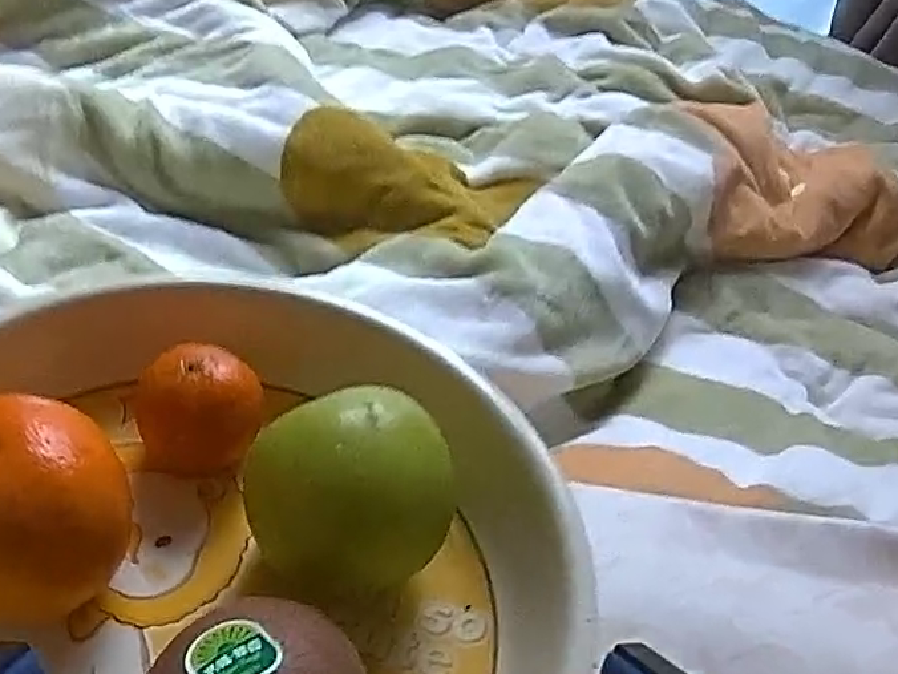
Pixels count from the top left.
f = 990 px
Question: relative to the cream bowl at (x=516, y=431), is the green apple left or right in the picture?
Answer: left

Question: For grasp planning: is the width of the green apple less than 0.9 in? Write 1 for yes and 0 for no.
Answer: 0

